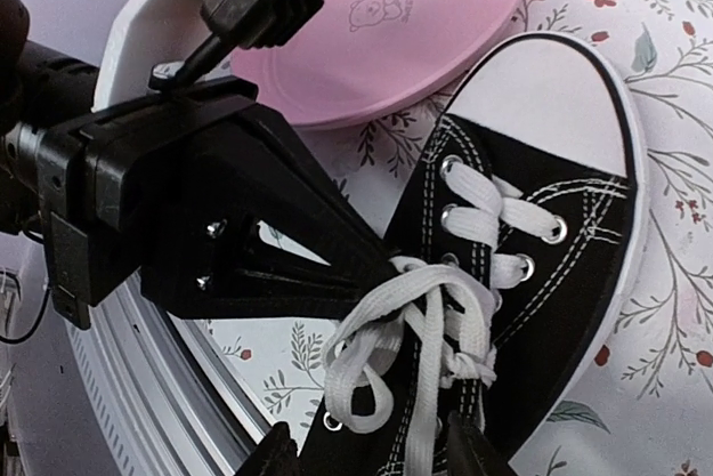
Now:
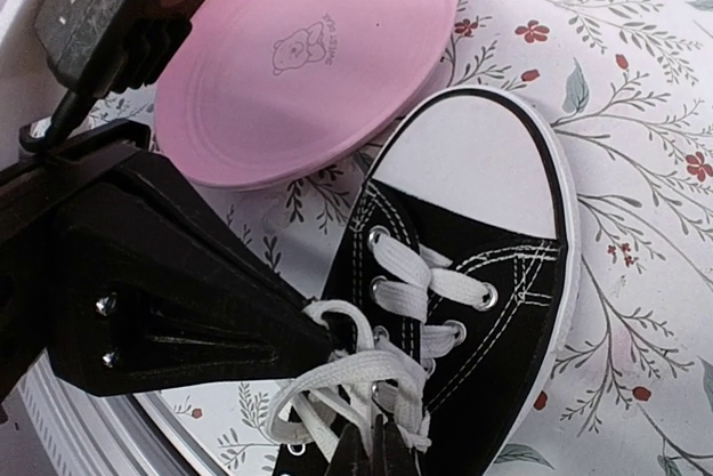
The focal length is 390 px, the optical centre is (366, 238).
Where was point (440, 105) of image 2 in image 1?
[515, 47]
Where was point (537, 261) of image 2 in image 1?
[607, 197]
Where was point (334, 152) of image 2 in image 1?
[409, 92]
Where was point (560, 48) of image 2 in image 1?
[629, 13]
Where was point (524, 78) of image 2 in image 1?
[594, 38]
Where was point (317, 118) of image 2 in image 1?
[392, 69]
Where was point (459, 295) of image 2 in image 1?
[529, 225]
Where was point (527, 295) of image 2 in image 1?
[597, 230]
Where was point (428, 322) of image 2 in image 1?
[498, 251]
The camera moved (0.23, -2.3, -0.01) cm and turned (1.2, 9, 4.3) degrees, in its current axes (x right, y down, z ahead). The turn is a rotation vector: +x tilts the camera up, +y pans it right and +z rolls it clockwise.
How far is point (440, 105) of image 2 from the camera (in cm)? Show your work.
Match in image 1: (515, 47)
Lens distortion: too large to triangulate
Depth ≈ 13.3 cm
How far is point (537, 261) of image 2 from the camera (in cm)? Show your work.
Match in image 1: (607, 197)
Lens distortion: too large to triangulate
Depth ≈ 11.6 cm
